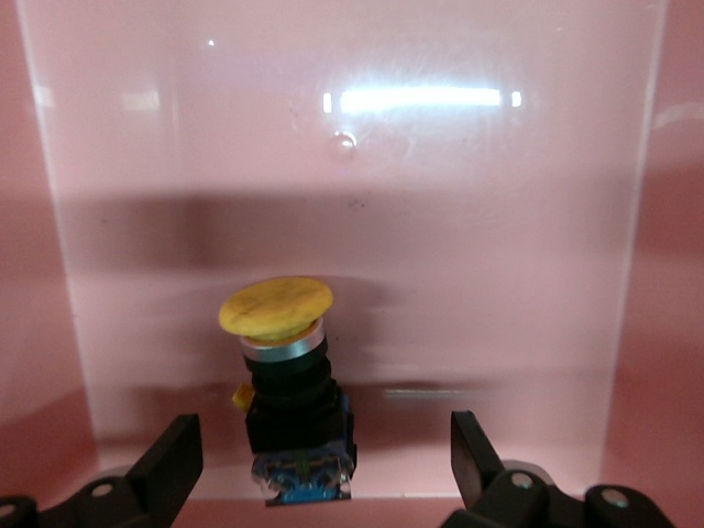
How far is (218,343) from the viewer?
0.17 m

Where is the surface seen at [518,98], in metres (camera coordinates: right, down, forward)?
(0.057, -0.059, 0.148)

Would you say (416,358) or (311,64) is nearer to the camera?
(311,64)

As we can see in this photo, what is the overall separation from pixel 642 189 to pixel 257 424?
6.35 inches

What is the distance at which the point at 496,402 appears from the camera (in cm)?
17.6

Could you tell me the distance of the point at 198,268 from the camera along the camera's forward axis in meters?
0.16

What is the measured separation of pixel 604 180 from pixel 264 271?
0.13m

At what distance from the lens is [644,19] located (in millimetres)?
142

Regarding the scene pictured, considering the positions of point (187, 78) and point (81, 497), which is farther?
point (187, 78)

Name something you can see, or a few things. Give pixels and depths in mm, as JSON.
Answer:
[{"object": "button", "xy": [288, 385], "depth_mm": 145}]

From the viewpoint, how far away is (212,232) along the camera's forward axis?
0.16m

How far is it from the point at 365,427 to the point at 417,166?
0.11m

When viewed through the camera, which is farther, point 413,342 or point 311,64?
point 413,342

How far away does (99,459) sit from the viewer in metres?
0.18

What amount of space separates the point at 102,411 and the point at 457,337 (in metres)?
0.15

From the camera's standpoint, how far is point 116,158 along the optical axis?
0.504 feet

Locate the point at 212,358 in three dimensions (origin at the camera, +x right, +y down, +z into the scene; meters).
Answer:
(-0.058, 0.038, 0.173)

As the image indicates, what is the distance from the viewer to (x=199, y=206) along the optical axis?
15.8cm
